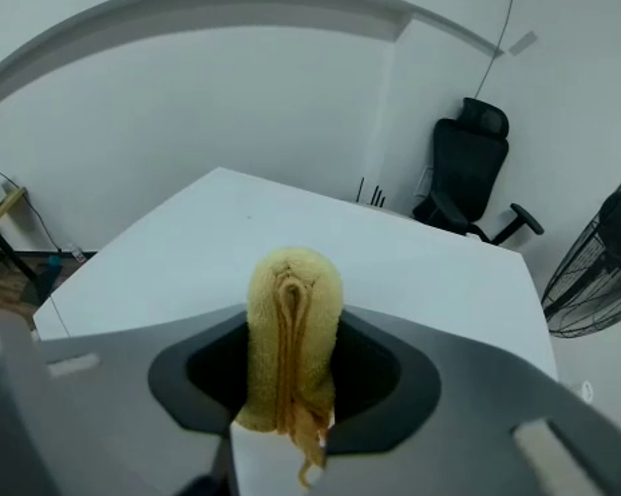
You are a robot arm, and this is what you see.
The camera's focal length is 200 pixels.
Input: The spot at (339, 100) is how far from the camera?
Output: Approximately 80.9 cm.
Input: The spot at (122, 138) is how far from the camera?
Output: Approximately 67.9 cm.
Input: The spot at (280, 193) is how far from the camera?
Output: Approximately 24.6 cm.
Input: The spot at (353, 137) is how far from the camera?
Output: Approximately 96.5 cm.
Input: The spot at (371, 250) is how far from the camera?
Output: Approximately 19.6 cm.
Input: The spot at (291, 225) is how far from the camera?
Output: Approximately 21.0 cm.
